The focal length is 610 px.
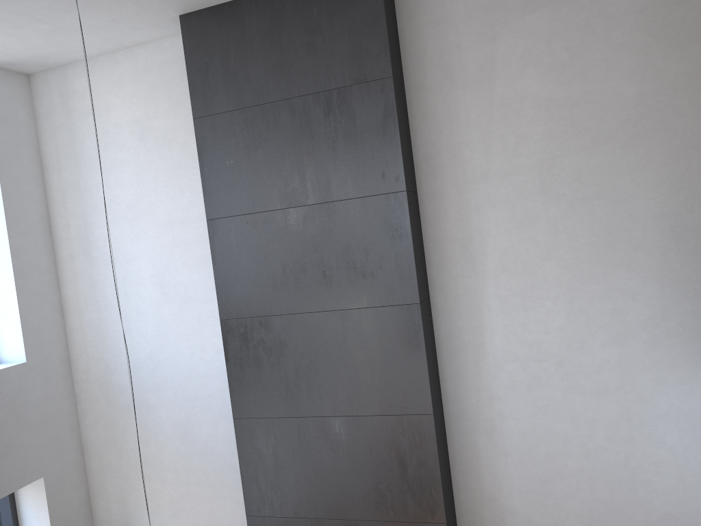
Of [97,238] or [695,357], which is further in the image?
[97,238]

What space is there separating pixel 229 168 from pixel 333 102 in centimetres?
89

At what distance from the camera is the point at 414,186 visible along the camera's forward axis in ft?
13.6

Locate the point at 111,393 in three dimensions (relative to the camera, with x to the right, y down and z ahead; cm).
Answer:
(-205, 112, 521)

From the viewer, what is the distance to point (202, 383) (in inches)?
193

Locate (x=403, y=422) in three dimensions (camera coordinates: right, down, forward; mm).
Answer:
(353, 1059, 4040)

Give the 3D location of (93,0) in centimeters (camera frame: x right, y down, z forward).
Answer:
(-167, -170, 393)

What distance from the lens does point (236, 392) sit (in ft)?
14.6

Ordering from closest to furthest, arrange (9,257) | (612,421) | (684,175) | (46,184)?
(684,175)
(612,421)
(9,257)
(46,184)

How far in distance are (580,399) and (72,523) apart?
4.26m

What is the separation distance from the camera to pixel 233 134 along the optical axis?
428cm

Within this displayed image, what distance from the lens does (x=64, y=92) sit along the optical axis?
5.12 meters

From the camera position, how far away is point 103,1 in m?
3.97

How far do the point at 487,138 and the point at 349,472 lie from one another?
2455mm

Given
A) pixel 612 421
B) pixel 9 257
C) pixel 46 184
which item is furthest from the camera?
pixel 46 184

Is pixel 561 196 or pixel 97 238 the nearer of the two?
pixel 561 196

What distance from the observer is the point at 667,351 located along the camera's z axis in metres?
3.78

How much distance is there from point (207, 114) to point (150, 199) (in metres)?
1.00

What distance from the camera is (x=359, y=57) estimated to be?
12.9 feet

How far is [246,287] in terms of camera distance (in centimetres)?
434

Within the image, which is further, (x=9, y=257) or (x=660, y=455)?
(x=9, y=257)

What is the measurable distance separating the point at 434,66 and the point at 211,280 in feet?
7.65

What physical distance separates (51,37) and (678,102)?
4307 millimetres
